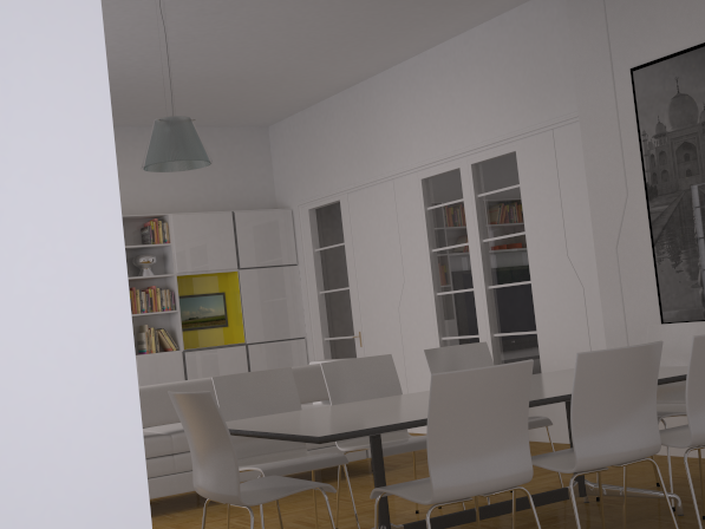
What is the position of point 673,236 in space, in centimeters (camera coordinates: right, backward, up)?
(213, -699, 18)

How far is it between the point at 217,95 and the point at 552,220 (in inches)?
151

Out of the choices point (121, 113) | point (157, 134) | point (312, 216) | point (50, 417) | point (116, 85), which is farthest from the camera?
point (312, 216)

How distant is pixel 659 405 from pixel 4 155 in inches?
208

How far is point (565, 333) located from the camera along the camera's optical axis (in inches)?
323

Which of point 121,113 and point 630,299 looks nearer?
point 630,299

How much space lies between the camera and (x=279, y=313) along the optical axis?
1169 cm

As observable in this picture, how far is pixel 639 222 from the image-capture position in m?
7.25

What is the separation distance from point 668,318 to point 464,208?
2553 mm

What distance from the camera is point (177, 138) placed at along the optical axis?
21.6ft

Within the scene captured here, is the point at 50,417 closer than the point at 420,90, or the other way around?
the point at 50,417

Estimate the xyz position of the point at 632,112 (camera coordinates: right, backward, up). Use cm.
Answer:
(192, -725, 104)

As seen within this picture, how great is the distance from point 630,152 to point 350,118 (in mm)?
4009

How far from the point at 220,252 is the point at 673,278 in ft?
18.6

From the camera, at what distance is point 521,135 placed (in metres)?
8.46

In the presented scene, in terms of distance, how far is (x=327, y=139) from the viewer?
11.1 meters

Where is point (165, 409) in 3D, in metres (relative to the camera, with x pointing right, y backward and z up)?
(-1.24, -6.92, -0.96)

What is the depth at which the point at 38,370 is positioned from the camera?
1.26m

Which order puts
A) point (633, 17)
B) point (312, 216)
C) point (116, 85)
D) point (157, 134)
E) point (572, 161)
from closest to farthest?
point (157, 134) → point (633, 17) → point (572, 161) → point (116, 85) → point (312, 216)

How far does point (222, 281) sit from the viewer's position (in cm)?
1170

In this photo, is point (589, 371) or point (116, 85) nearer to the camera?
point (589, 371)

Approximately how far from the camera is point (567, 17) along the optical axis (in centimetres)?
772

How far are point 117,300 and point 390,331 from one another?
906cm
